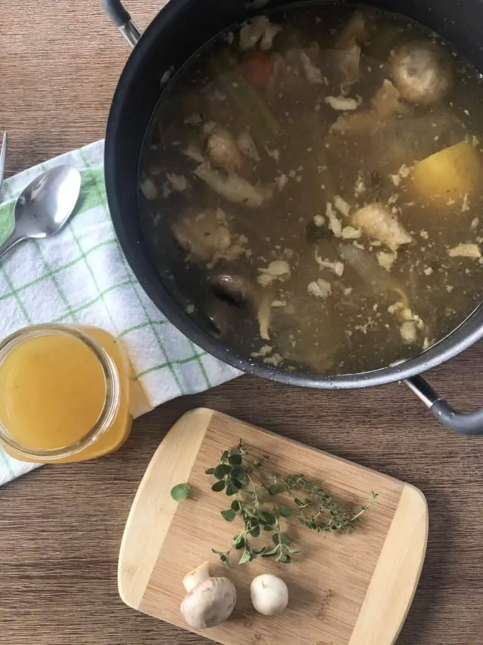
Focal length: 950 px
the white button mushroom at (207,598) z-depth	691 millimeters
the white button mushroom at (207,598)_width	38 millimeters
